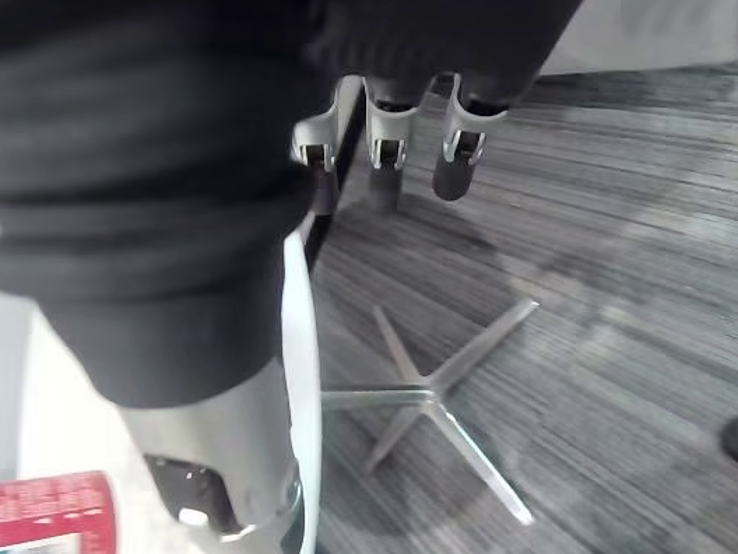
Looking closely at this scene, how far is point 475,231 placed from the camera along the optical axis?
0.80 meters

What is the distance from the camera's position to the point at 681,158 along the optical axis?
61.2cm

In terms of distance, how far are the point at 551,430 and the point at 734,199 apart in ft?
1.24

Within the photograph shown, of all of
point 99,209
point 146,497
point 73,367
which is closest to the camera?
point 99,209

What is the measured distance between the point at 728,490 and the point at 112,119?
2.200ft

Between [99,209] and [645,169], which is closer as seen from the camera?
[99,209]

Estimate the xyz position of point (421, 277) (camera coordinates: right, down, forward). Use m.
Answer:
(0.105, 0.002, 0.853)

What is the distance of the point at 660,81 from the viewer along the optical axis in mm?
653

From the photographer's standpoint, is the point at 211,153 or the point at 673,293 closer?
the point at 211,153

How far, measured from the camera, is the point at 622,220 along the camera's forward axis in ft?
2.10

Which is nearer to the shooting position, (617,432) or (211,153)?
(211,153)

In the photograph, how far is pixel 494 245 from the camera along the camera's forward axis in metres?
0.76

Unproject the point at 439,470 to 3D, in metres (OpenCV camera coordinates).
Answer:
(0.123, 0.335, 0.716)

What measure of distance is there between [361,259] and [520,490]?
1.863 ft

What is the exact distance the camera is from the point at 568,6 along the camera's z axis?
0.219ft

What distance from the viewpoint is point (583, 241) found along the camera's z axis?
0.67 meters

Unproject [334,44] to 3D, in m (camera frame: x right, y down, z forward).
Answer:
(-0.005, -0.033, 0.062)

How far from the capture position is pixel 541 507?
0.60 metres

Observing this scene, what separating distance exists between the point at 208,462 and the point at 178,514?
0.040 ft

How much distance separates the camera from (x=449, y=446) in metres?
0.72

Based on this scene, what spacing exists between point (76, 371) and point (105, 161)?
1.312 ft

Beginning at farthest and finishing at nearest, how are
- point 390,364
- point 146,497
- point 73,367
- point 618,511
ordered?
point 390,364 > point 618,511 > point 73,367 > point 146,497

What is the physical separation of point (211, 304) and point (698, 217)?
695 millimetres
